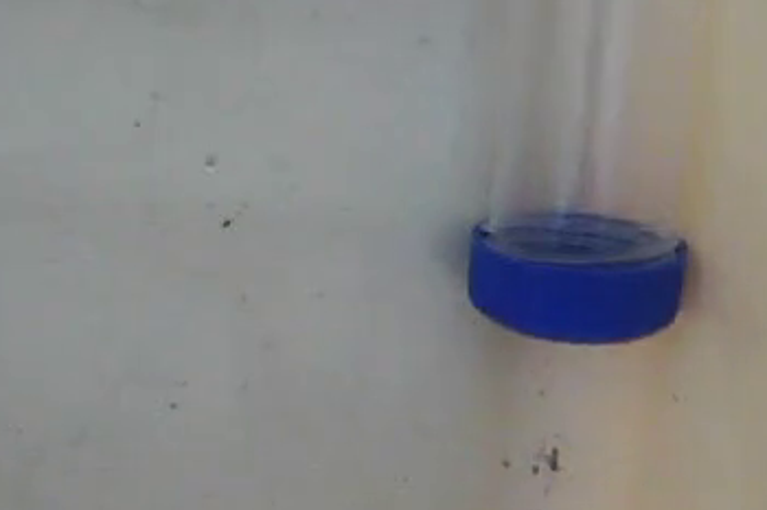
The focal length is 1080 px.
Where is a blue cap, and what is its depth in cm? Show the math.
Location: (553, 274)
Edge pixels: (470, 264), (681, 291)
Apparent span = sqrt((681 - 470)^2 + (291 - 264)^2) = 213 px
Real span: about 3.3 cm
Depth = focal length * real span / apparent span = 1080 * 3.3 / 213 = 16.7 cm
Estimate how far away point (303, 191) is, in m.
0.192
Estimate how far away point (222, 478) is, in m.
0.209
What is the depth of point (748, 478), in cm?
16.4
